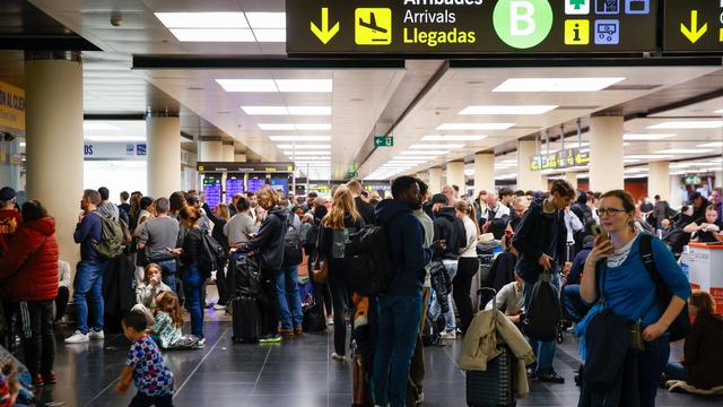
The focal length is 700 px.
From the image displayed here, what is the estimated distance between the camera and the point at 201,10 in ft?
25.8

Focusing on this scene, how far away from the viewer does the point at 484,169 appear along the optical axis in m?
32.5

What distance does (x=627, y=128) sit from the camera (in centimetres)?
2127

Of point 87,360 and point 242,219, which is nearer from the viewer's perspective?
point 87,360

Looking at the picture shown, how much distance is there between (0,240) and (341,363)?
144 inches

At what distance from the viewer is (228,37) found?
915cm

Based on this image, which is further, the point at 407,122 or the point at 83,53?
the point at 407,122

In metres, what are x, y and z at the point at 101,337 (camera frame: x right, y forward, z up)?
(-3.38, 9.15, -1.74)

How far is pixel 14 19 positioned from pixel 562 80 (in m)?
8.46

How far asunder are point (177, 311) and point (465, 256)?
3.54 meters

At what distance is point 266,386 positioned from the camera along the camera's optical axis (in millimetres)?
6664

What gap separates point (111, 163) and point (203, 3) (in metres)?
21.9

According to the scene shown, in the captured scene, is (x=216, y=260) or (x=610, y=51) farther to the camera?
(x=216, y=260)

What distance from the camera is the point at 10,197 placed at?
22.9 ft

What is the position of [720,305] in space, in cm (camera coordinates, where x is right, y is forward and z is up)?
(498, 979, -142)

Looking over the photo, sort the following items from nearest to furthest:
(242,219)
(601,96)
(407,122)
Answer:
(242,219)
(601,96)
(407,122)

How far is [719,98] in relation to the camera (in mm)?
15188

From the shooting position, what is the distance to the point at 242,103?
15.0 metres

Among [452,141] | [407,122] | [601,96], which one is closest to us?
[601,96]

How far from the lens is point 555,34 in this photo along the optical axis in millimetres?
6188

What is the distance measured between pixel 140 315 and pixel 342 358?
3.33 m

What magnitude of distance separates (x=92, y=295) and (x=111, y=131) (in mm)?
14419

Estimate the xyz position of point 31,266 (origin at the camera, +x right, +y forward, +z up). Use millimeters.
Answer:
(-3044, 6492, -578)
